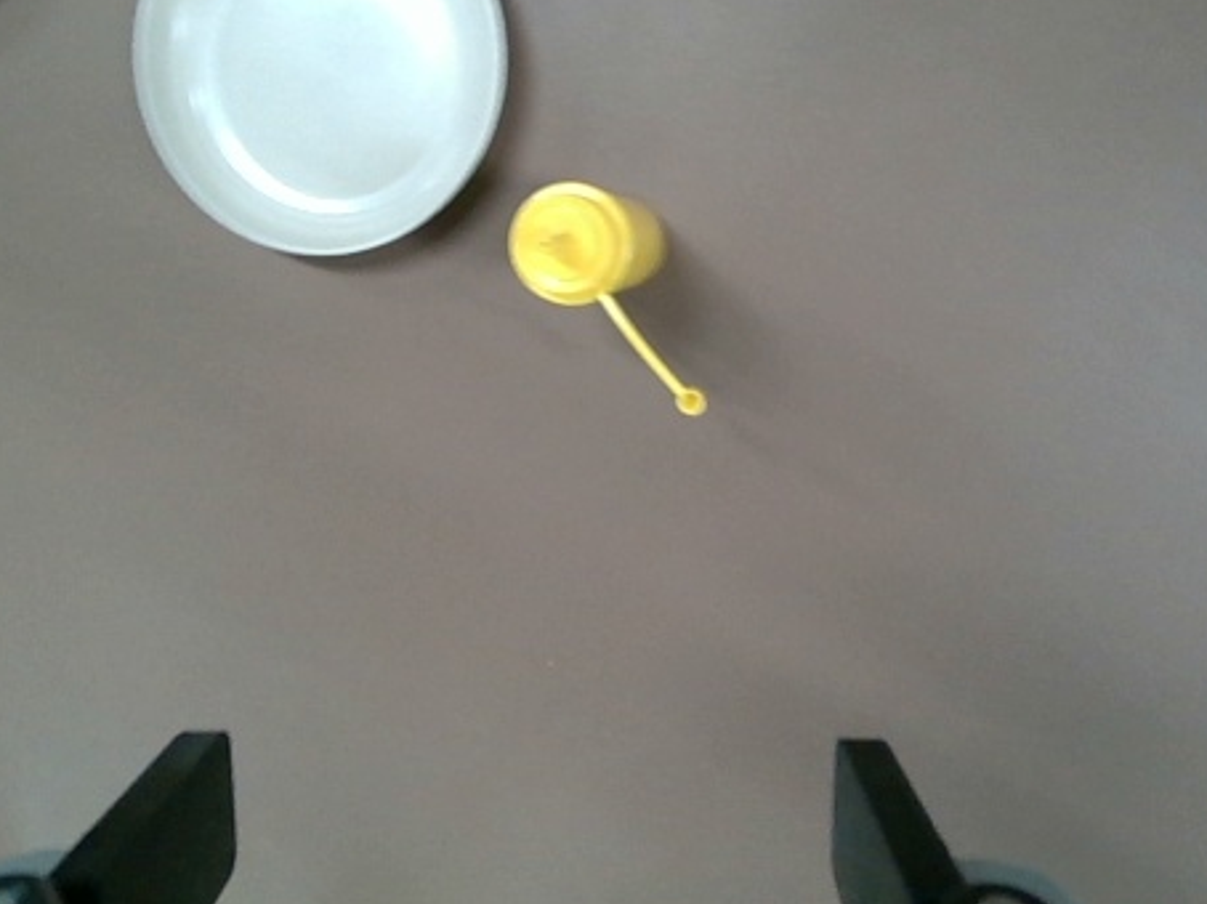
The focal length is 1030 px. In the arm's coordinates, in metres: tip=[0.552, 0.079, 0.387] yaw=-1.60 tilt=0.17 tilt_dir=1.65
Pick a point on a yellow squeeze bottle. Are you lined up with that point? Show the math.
Yellow squeeze bottle: at (583, 243)
Spot straight below the gripper: (699, 408)
Offset right in the image ≈ -0.034 m
Offset up in the image ≈ 0.083 m
Image right, in the arm's axes = (cos(yaw), sin(yaw)) = (cos(-1.60), sin(-1.60)) = (-0.029, -1.000)
Image up, in the arm's axes = (-sin(yaw), cos(yaw)) = (1.000, -0.029)
Move = offset right * image right + offset up * image up = -0.034 * (-0.029, -1.000) + 0.083 * (1.000, -0.029) = (0.084, 0.032) m
New position = tip + move = (0.552, 0.079) + (0.084, 0.032) = (0.636, 0.111) m
Length of the move = sqrt(0.084^2 + 0.032^2) = 0.090 m
Lined up (within 0.02 m)? 0.090 >= 0.02, so no
